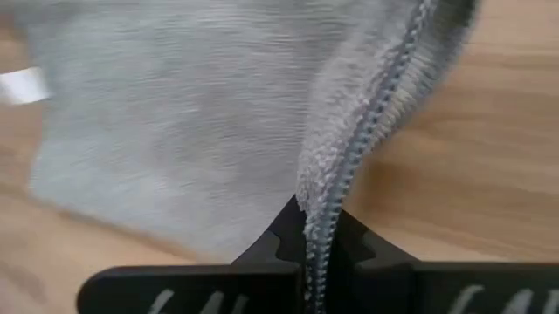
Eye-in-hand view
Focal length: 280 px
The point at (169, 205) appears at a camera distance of nineteen centimetres.
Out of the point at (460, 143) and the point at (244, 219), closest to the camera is the point at (460, 143).
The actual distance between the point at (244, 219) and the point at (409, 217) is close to nine centimetres.
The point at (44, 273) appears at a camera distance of twenty-eight centimetres.
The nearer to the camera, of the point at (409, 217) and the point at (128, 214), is the point at (409, 217).
